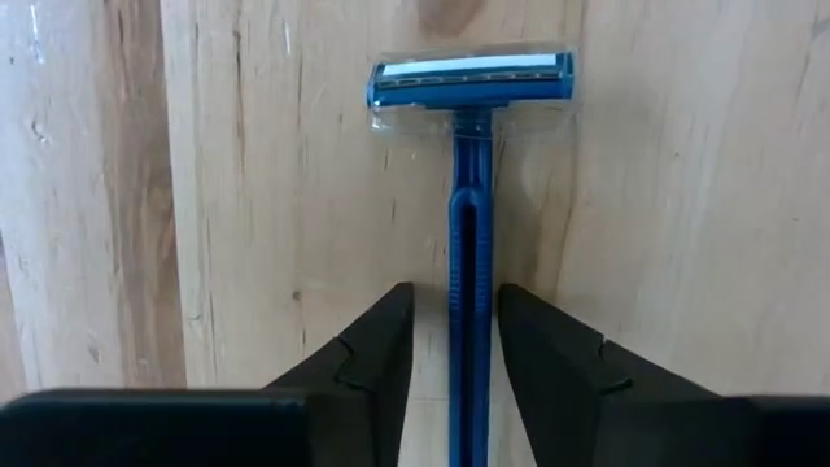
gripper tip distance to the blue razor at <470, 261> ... 2.5 cm
